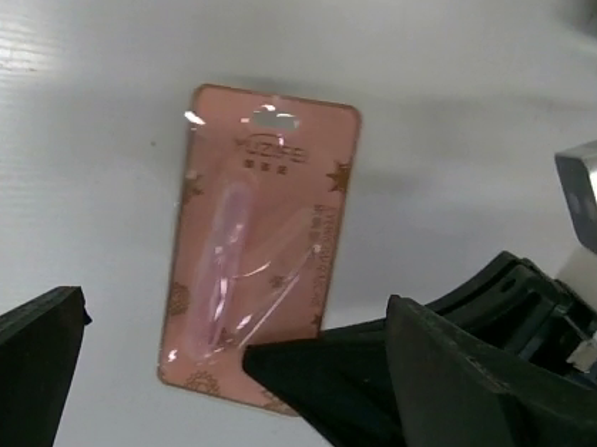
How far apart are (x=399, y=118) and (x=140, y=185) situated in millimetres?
182

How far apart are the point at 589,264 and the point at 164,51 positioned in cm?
24.5

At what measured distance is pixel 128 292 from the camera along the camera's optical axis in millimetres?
358

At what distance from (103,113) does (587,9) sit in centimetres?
35.2

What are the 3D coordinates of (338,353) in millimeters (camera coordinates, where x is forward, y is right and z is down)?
(226, 16, 53)

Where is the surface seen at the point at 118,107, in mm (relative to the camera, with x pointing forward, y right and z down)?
(324, -106, -68)

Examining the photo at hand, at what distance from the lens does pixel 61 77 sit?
308 mm

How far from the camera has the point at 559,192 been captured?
1.536ft

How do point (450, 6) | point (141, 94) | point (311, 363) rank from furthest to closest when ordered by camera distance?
point (450, 6) → point (141, 94) → point (311, 363)

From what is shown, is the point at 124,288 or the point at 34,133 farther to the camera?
the point at 124,288

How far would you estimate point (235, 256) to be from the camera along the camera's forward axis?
22.6 cm

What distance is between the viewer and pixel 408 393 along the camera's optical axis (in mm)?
127

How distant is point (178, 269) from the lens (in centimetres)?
22.7

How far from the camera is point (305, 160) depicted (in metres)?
0.219

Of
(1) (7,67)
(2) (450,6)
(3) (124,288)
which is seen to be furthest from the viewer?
(2) (450,6)

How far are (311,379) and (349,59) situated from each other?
22.2cm

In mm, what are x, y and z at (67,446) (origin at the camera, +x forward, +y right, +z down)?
(373, -161, 156)

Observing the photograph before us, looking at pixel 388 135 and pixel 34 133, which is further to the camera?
pixel 388 135

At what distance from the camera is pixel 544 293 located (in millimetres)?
201

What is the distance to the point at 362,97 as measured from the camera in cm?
38.0

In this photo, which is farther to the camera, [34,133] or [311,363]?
[34,133]

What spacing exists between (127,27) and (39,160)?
0.092m

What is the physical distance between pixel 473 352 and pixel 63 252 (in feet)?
0.959
